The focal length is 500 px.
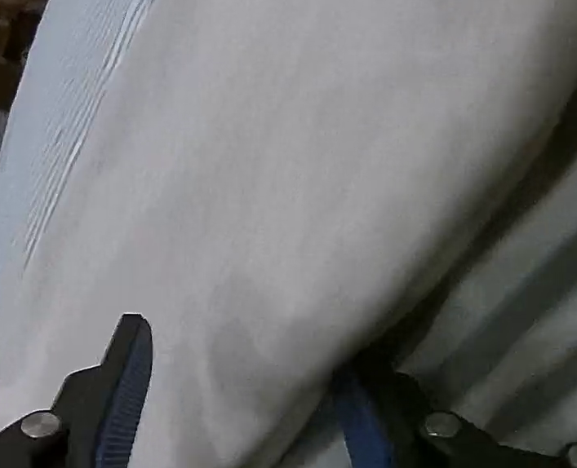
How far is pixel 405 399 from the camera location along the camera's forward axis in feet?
0.298

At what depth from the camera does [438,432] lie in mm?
80

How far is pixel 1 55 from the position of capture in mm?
2422

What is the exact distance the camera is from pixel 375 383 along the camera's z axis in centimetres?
9.4
